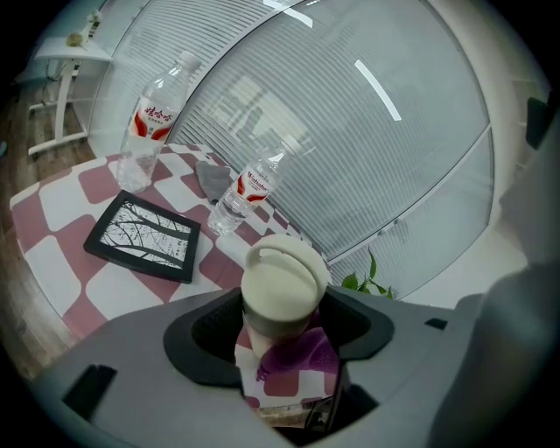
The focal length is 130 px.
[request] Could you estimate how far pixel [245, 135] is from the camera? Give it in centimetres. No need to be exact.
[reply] The depth is 46 centimetres.
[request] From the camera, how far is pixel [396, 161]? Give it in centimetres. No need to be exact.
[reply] The camera is 45 centimetres from pixel [396, 161].
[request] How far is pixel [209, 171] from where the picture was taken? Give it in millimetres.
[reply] 332 millimetres or so.
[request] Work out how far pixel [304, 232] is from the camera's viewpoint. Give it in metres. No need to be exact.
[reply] Around 0.68 metres.
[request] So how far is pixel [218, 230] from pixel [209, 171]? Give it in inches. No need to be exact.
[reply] About 8 inches apart.
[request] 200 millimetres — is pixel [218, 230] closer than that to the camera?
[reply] no
